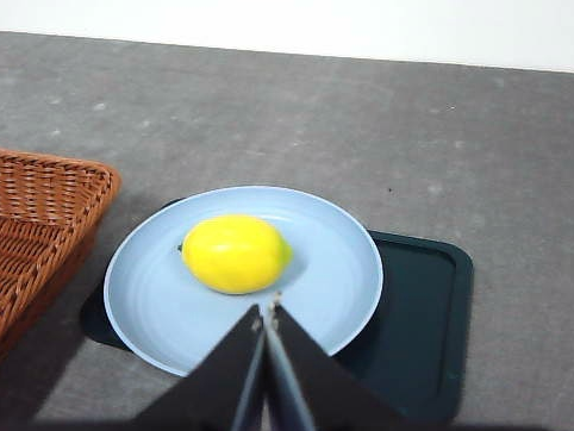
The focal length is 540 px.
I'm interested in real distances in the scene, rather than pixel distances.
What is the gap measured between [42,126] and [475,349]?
518mm

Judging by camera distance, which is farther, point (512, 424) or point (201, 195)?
point (201, 195)

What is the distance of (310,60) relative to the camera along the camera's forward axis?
73.2cm

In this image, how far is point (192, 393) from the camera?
8.6 centimetres

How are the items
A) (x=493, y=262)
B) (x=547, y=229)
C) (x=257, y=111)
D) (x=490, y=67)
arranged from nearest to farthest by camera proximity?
(x=493, y=262) < (x=547, y=229) < (x=257, y=111) < (x=490, y=67)

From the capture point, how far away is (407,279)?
1.333 feet

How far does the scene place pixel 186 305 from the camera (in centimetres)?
38.3

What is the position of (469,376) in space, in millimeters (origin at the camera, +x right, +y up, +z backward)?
(115, -102, -346)

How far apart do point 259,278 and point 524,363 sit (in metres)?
0.18

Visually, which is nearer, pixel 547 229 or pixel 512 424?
pixel 512 424

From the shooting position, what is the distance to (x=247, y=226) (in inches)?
14.61

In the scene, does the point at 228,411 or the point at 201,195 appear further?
the point at 201,195

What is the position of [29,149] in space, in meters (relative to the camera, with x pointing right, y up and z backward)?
(-0.281, 0.072, -0.578)

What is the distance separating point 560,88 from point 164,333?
1.750 ft

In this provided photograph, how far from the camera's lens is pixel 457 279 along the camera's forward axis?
1.316 feet

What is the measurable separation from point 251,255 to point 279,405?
10.10 inches

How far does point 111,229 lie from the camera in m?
0.47

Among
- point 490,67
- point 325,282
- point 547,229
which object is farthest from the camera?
point 490,67

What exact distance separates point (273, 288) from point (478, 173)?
24.4 centimetres

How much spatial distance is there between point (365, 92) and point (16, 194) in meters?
0.40

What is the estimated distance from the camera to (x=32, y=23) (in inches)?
33.30

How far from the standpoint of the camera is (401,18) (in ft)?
2.25

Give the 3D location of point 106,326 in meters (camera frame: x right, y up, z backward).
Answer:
(-0.129, -0.080, -0.379)
